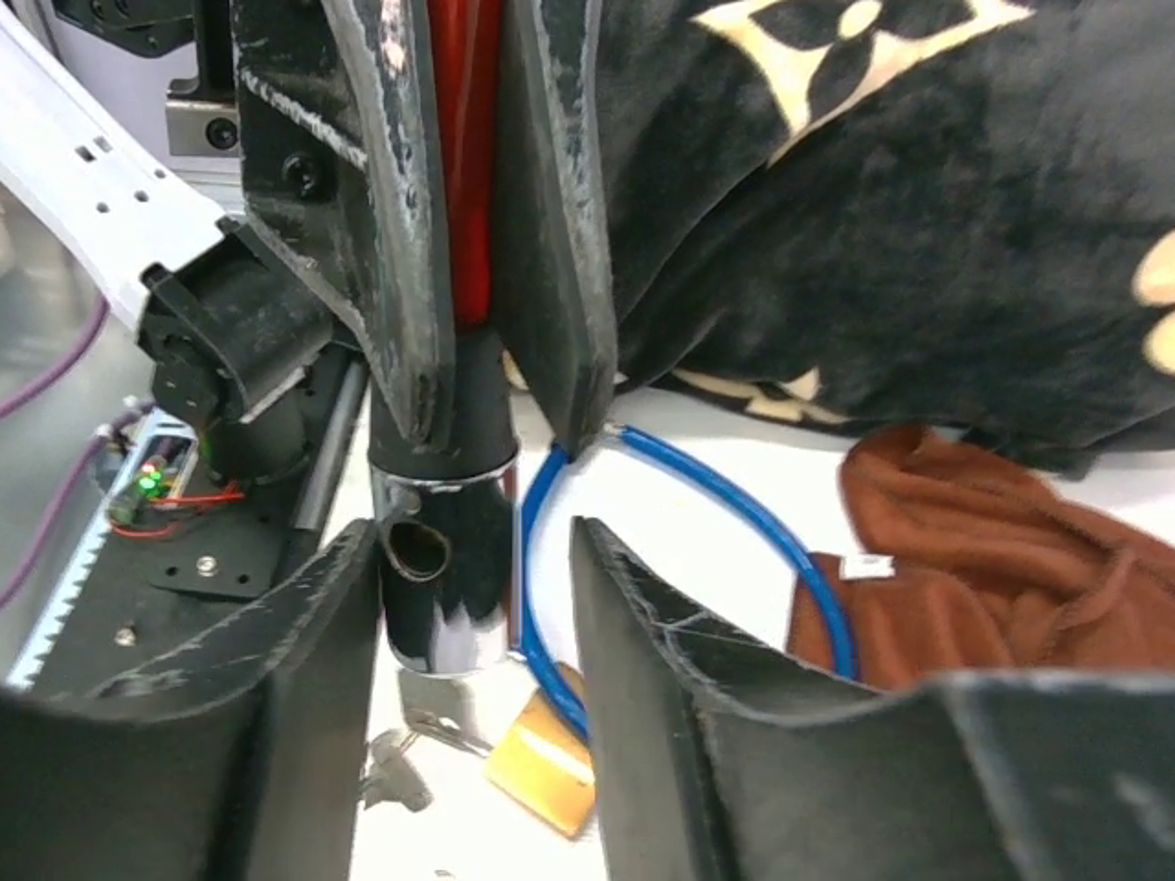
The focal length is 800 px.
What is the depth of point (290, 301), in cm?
38.5
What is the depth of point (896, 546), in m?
0.437
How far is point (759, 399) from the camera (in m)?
0.508
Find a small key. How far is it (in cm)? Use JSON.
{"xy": [390, 784], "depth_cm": 36.5}
